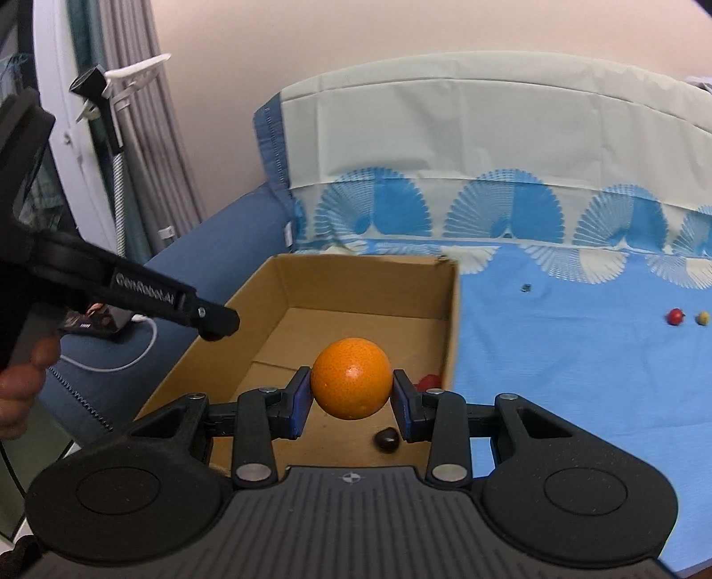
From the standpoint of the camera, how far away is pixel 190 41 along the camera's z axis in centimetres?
75.3

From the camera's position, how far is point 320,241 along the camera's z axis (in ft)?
2.561

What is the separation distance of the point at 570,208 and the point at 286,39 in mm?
849

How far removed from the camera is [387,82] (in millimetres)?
605

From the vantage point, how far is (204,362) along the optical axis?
0.375 m

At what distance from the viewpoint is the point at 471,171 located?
634 millimetres

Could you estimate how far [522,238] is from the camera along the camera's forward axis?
2.160ft

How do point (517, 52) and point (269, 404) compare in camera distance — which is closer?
point (269, 404)

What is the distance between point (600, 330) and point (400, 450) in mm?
377

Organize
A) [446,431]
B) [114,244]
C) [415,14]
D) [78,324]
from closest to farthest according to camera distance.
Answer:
[446,431]
[78,324]
[415,14]
[114,244]

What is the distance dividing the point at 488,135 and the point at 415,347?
0.472m

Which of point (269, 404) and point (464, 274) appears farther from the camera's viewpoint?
point (464, 274)

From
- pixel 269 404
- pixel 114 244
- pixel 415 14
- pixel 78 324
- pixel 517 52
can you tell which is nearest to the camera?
pixel 269 404

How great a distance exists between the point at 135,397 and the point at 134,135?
0.727 metres

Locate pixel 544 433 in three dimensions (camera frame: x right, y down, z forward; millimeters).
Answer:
(52, 37, 75)

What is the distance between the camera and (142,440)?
62 mm

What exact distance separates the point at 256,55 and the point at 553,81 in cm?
79.2

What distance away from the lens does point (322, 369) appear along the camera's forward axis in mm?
122

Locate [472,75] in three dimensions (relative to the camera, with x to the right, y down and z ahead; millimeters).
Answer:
(248, -464, 549)

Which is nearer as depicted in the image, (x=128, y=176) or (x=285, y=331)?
(x=285, y=331)

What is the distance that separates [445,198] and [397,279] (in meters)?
0.302

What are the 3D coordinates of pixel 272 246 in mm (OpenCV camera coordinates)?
(-173, -109, 687)

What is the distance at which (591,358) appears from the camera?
1.272 ft
